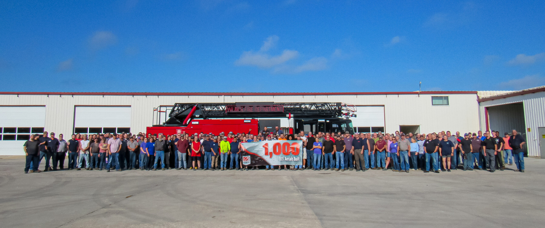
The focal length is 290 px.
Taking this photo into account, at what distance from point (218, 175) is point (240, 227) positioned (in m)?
6.77

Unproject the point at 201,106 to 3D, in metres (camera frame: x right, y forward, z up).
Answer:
(-4.47, 18.64, 0.51)

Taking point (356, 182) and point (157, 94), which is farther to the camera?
point (157, 94)

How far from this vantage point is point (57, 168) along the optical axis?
556 inches

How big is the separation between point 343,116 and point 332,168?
272 inches

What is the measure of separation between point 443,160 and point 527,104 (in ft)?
41.5

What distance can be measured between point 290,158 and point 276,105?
5731 mm

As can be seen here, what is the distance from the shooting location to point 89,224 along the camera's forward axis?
16.7ft

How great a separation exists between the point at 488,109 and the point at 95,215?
28.8 meters

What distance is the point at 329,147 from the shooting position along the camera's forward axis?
1301 centimetres

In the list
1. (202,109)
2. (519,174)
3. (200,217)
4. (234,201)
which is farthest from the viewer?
(202,109)

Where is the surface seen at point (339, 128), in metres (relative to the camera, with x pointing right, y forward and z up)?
(3.77, 16.62, -0.81)

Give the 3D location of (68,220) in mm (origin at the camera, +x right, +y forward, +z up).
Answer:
(-3718, 5367, -1937)

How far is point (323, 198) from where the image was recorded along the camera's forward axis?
23.4 feet

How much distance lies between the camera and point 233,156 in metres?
13.5

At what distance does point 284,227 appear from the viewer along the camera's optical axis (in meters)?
4.88

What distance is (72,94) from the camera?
24.3 meters

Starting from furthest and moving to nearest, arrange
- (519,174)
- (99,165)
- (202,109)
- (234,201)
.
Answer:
1. (202,109)
2. (99,165)
3. (519,174)
4. (234,201)

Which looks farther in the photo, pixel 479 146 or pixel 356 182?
pixel 479 146

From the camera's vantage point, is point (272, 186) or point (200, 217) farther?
point (272, 186)

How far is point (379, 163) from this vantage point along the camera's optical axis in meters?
13.2

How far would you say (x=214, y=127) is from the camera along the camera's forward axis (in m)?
17.5

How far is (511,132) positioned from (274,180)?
22284mm
